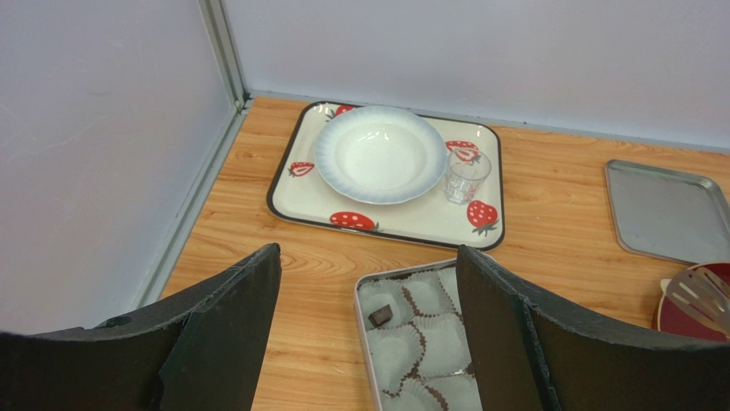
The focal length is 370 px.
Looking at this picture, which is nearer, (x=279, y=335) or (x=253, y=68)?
(x=279, y=335)

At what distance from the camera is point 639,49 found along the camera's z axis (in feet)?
1.880

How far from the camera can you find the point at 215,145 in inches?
26.16

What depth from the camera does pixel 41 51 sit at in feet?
1.119

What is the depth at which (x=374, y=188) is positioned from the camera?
57.2cm

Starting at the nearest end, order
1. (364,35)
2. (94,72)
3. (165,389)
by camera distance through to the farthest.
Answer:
(165,389) → (94,72) → (364,35)

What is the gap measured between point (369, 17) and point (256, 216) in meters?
0.363

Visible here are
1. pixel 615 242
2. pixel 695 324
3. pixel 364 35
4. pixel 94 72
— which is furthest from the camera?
pixel 364 35

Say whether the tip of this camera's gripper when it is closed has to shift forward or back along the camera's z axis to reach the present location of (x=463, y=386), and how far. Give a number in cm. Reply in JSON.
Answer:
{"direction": "forward", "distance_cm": 25.5}

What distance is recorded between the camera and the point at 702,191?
24.42 inches

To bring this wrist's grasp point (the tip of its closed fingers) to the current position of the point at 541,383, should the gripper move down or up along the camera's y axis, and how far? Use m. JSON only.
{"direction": "down", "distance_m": 0.017}

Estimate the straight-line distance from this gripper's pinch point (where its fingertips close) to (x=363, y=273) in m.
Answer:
0.365

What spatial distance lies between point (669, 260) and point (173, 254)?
2.381ft

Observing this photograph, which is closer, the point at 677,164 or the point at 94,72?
the point at 94,72

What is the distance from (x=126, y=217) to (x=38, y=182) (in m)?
0.130

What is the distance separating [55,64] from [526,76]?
0.646 meters

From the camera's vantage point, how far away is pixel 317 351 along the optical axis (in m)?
0.446

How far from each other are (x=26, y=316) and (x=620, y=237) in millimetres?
744

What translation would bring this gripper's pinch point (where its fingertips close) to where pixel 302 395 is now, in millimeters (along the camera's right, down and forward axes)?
(-76, 192, 268)

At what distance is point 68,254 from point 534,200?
24.68 inches

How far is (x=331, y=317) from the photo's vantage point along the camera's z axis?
0.471 m

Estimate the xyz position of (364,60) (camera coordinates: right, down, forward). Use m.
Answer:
(-0.011, -0.263, 0.656)

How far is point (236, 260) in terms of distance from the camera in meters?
0.511

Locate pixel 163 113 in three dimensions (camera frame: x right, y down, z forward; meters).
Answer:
(-0.298, -0.138, 0.530)

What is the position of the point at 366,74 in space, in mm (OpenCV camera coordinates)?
(-6, -246, 676)

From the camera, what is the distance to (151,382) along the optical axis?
2.42 inches

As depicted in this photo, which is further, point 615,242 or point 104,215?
point 615,242
